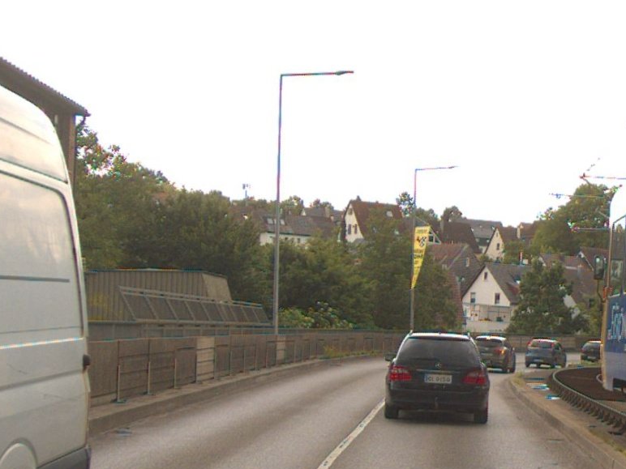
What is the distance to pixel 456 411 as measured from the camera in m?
21.2

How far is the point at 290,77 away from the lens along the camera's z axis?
1989 inches

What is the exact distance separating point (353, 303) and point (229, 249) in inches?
392

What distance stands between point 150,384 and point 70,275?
15.7 m

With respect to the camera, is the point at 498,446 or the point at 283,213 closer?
the point at 498,446

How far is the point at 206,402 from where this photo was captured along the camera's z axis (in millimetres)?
25163

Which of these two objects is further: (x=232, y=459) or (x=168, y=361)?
(x=168, y=361)

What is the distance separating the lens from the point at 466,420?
2298cm

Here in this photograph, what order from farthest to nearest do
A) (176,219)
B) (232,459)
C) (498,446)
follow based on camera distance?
(176,219) → (498,446) → (232,459)

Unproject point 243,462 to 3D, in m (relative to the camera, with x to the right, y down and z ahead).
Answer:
(-0.78, 2.45, 14.83)

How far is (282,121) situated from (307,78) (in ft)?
5.97

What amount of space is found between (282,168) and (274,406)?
26.4 m

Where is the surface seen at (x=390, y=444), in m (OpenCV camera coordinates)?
(1.03, 2.68, 17.44)

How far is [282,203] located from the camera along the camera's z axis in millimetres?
50307

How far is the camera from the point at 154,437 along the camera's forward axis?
17615mm

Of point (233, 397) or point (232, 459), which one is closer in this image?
point (232, 459)

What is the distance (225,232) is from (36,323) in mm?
67270

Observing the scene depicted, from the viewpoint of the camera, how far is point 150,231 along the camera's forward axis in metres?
72.7

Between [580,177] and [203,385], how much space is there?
20494mm

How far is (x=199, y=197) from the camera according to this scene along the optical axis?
250 ft

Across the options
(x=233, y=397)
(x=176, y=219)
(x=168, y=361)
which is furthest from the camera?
(x=176, y=219)

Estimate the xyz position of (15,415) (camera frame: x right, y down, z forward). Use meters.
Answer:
(-1.30, 0.77, 5.98)

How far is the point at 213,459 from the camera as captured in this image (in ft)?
49.2
